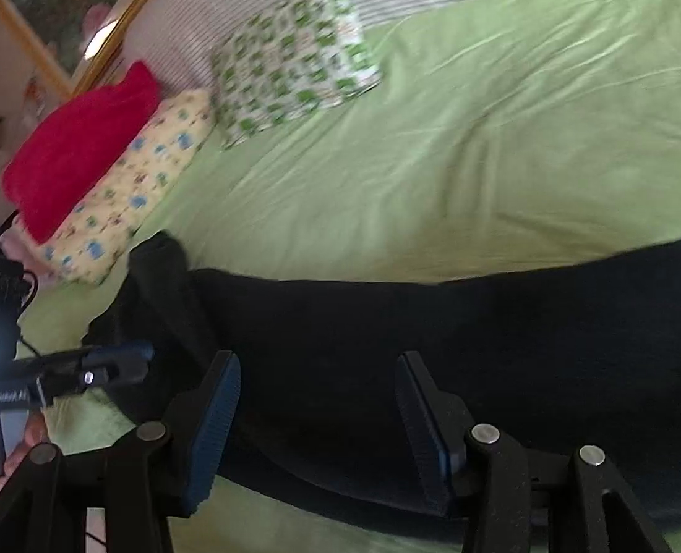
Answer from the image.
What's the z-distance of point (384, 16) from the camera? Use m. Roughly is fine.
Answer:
I'd estimate 0.49 meters.
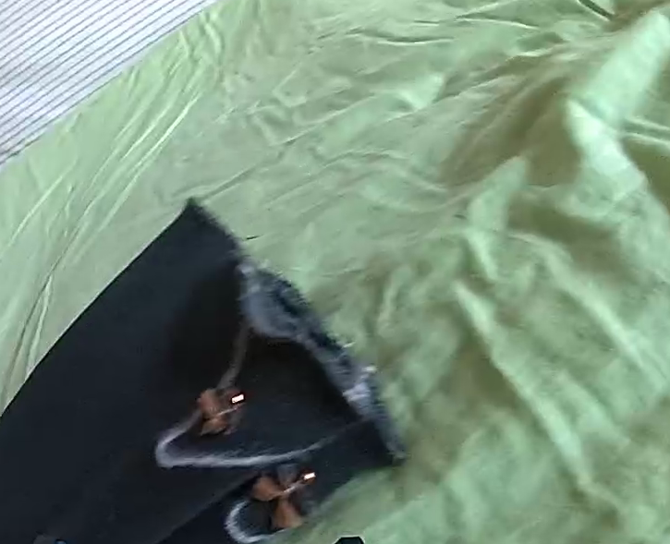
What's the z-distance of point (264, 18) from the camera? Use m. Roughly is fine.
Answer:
I'd estimate 0.50 meters.
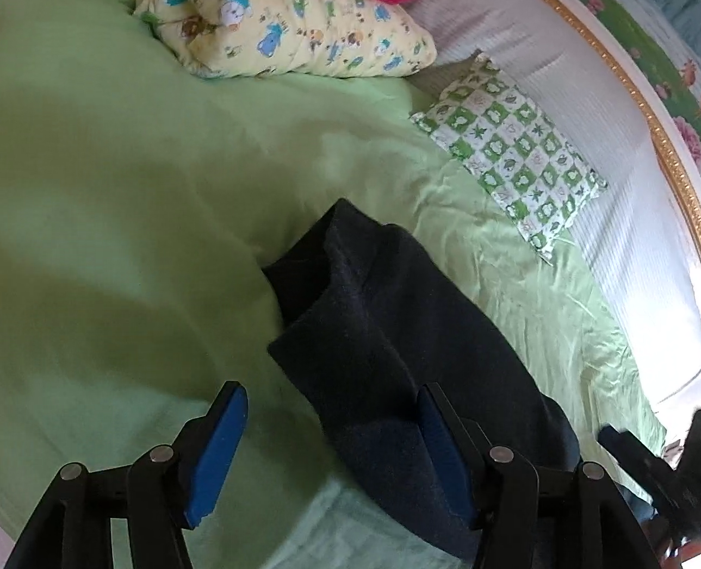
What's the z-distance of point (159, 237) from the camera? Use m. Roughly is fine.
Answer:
I'd estimate 0.12 meters.
